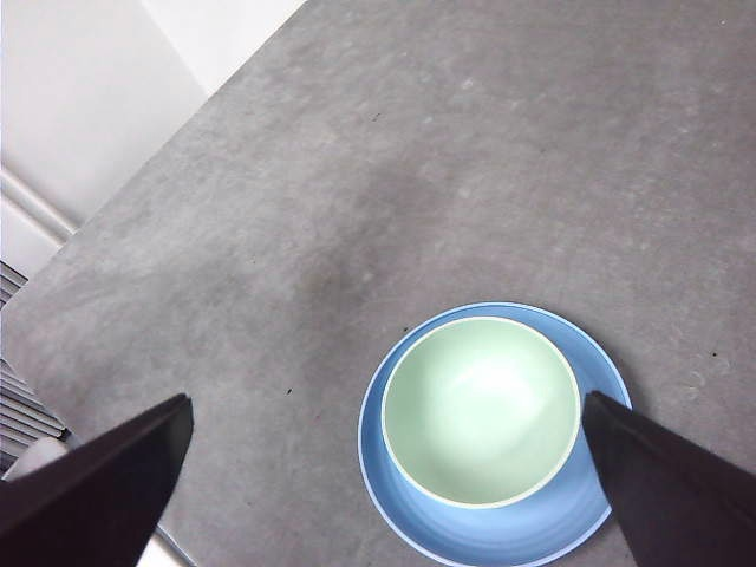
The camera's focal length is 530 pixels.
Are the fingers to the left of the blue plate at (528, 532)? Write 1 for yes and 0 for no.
1
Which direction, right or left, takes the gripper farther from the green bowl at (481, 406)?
Left.
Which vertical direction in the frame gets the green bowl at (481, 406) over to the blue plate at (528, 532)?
Down.
